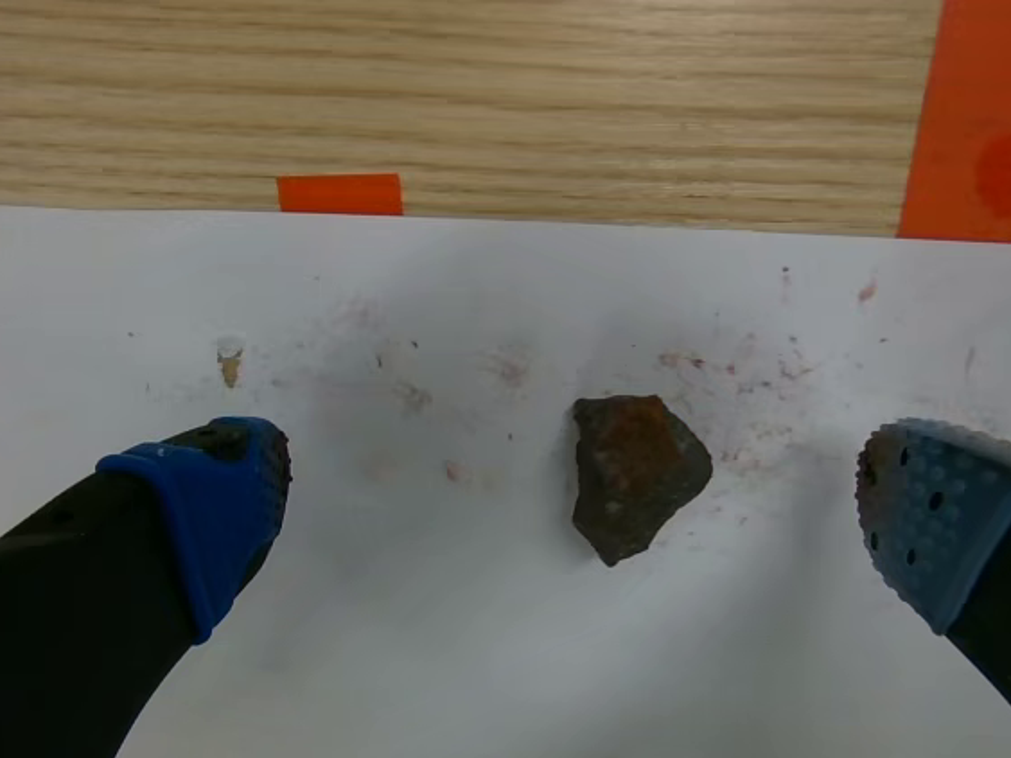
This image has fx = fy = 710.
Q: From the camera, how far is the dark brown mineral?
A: About 11.3 cm
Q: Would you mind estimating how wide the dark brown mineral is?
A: About 2.2 cm
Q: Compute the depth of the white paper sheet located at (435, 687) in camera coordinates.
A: About 14.5 cm
